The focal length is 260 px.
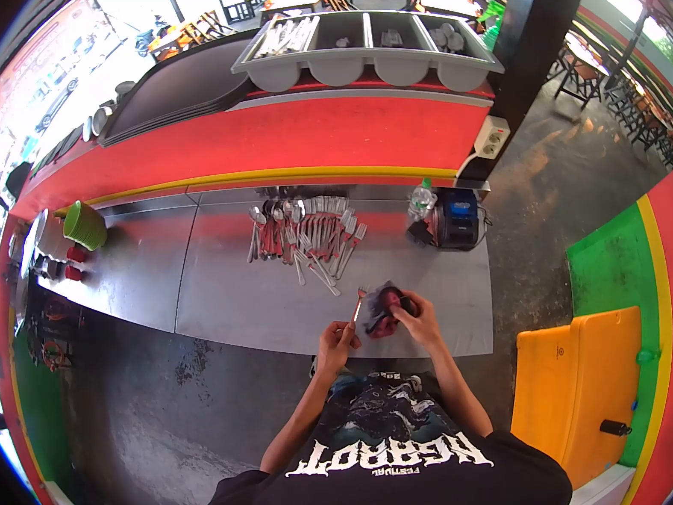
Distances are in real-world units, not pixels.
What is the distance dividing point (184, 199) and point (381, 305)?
0.847m

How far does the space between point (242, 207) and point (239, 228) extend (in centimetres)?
9.0

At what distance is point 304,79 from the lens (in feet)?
1.374

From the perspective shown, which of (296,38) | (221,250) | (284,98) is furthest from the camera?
(221,250)

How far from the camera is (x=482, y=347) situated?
0.624m

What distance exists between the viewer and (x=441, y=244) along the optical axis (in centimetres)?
71.5

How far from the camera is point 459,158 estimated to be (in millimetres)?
633

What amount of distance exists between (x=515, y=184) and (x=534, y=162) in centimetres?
41.4

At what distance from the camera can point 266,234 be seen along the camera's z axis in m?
0.788

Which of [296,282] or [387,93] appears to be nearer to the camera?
[387,93]

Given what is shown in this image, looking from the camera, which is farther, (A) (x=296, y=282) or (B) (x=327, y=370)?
(A) (x=296, y=282)

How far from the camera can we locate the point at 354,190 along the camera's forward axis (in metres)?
0.864

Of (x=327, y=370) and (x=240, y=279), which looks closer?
(x=327, y=370)

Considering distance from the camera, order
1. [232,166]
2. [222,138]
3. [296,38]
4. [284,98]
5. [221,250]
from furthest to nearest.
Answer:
1. [221,250]
2. [232,166]
3. [222,138]
4. [284,98]
5. [296,38]

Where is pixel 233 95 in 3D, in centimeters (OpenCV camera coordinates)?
(-20.9, -31.0, 42.2)

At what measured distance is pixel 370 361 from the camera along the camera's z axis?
137.0cm

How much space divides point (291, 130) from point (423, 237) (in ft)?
1.545

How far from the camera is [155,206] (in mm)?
897

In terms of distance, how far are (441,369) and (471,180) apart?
1.823 ft

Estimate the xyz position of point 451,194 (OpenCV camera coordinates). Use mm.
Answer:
(331, -170, 696)

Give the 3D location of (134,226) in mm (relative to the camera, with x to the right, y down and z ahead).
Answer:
(-877, -111, 881)

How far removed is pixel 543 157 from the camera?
173.7 cm

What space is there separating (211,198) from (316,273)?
0.506 metres
